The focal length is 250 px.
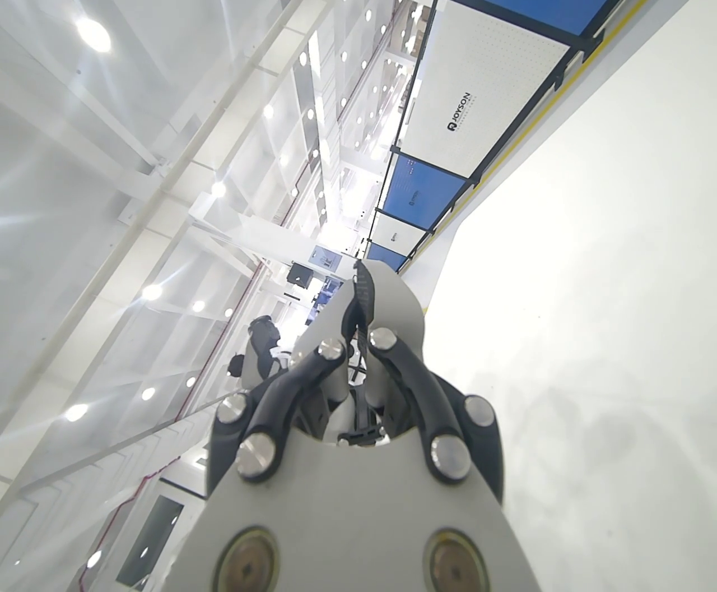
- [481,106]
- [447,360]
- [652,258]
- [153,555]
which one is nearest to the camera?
[652,258]

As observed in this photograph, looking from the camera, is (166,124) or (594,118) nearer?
(594,118)

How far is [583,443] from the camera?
0.550ft

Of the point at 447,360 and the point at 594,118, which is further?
the point at 447,360

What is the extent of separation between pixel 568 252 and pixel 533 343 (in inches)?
3.85

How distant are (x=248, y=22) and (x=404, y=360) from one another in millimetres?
4741

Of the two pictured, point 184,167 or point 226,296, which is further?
point 226,296

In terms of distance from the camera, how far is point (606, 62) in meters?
1.335

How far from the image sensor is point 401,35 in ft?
17.327

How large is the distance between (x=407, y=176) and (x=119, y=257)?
3316mm

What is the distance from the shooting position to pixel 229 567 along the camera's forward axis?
0.140 feet

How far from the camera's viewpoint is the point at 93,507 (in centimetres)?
317.8

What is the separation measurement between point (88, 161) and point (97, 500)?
4235mm

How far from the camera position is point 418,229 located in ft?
13.031

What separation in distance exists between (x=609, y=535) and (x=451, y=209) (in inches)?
147.15

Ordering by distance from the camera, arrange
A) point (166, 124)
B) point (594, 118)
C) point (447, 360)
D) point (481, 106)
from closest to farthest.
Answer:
1. point (594, 118)
2. point (447, 360)
3. point (481, 106)
4. point (166, 124)

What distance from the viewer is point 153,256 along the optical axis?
2712mm

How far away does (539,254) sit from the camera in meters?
0.295

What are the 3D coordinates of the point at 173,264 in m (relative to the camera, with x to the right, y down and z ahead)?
(-2.713, -0.165, 3.310)

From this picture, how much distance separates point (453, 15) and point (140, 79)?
289.8 centimetres

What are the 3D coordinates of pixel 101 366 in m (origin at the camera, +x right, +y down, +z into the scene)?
(-3.261, 1.062, 2.933)

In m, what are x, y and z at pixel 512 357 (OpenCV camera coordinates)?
(0.146, 0.087, 0.269)

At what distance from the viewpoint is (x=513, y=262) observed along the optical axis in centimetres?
34.2
